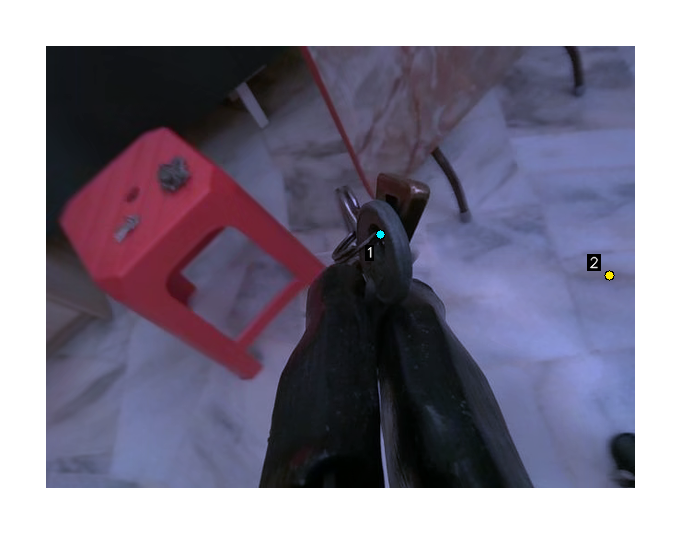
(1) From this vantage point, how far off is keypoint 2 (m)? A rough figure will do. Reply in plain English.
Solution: Estimated at 0.77 meters.
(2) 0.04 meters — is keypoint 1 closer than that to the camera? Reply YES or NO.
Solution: NO.
